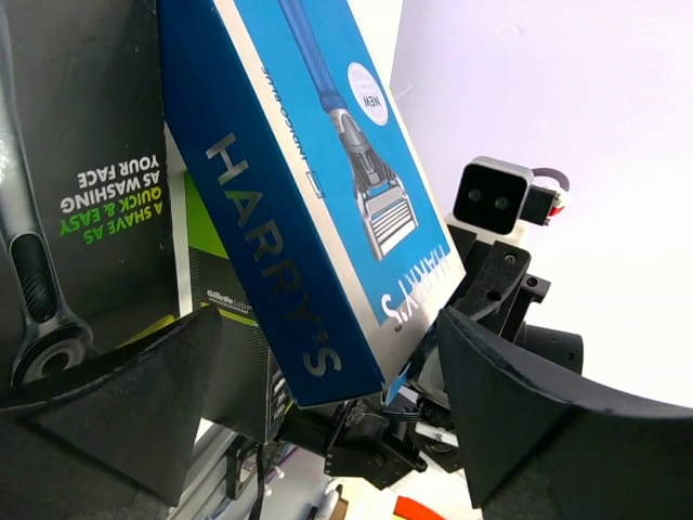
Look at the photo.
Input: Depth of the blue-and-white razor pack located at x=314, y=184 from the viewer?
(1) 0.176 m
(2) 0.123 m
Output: 2
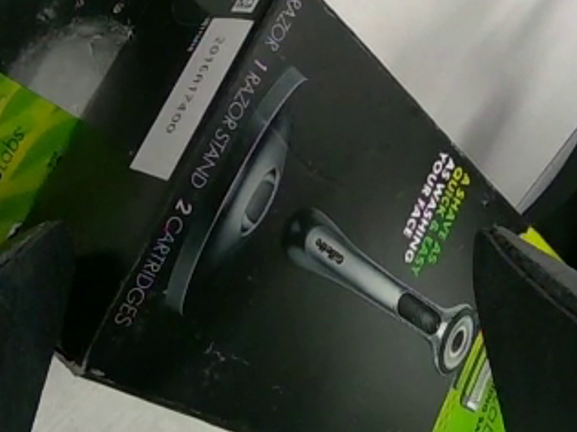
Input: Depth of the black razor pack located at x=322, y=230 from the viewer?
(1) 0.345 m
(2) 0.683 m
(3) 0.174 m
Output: 3
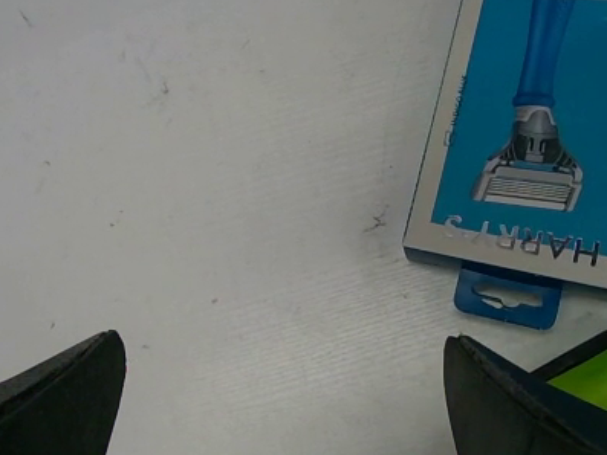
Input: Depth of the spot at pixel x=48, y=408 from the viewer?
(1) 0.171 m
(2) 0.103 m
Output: 2
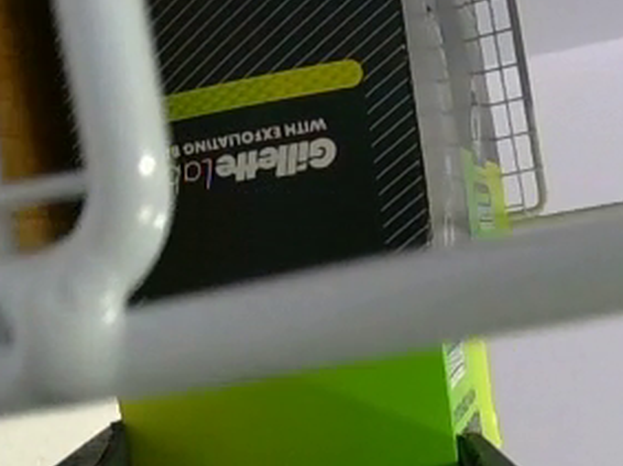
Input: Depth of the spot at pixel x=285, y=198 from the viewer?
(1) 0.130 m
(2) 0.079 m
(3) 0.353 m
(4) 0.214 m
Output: 1
